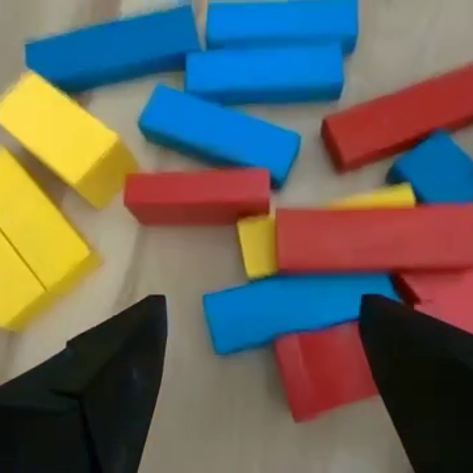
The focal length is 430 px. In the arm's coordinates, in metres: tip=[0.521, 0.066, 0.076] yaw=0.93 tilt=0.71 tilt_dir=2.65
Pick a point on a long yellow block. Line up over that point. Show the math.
Long yellow block: pixel (396, 196)
Spot straight below the gripper: (272, 338)
Offset right in the image ≈ 0.054 m
Offset up in the image ≈ 0.059 m
Image right, in the arm's axes = (cos(yaw), sin(yaw)) = (cos(0.93), sin(0.93)) = (0.598, 0.802)
Image up, in the arm's axes = (-sin(yaw), cos(yaw)) = (-0.802, 0.598)
Move = offset right × image right + offset up × image up = 0.054 × (0.598, 0.802) + 0.059 × (-0.802, 0.598) = (-0.015, 0.079) m
New position = tip + move = (0.521, 0.066) + (-0.015, 0.079) = (0.506, 0.145) m
Distance to move = √((-0.015)² + 0.079²) = 0.080 m
Lined up to begin with (within 0.02 m)? 0.080 ≥ 0.02, so no
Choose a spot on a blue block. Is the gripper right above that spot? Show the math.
Blue block: pixel (135, 46)
Spot straight below the gripper: (272, 338)
Offset right in the image ≈ -0.065 m
Offset up in the image ≈ 0.146 m
Image right, in the arm's axes = (cos(yaw), sin(yaw)) = (cos(0.93), sin(0.93)) = (0.598, 0.802)
Image up, in the arm's axes = (-sin(yaw), cos(yaw)) = (-0.802, 0.598)
Move = offset right × image right + offset up × image up = -0.065 × (0.598, 0.802) + 0.146 × (-0.802, 0.598) = (-0.156, 0.035) m
New position = tip + move = (0.521, 0.066) + (-0.156, 0.035) = (0.365, 0.101) m
Distance to move = √((-0.156)² + 0.035²) = 0.160 m
Lined up (within 0.02 m)? 0.160 ≥ 0.02, so no
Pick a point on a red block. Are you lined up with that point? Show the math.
Red block: pixel (384, 125)
Spot straight below the gripper: (272, 338)
Offset right in the image ≈ 0.053 m
Offset up in the image ≈ 0.093 m
Image right, in the arm's axes = (cos(yaw), sin(yaw)) = (cos(0.93), sin(0.93)) = (0.598, 0.802)
Image up, in the arm's axes = (-sin(yaw), cos(yaw)) = (-0.802, 0.598)
Move = offset right × image right + offset up × image up = 0.053 × (0.598, 0.802) + 0.093 × (-0.802, 0.598) = (-0.043, 0.098) m
New position = tip + move = (0.521, 0.066) + (-0.043, 0.098) = (0.478, 0.164) m
Distance to move = √((-0.043)² + 0.098²) = 0.107 m
Lined up (within 0.02 m)? 0.107 ≥ 0.02, so no
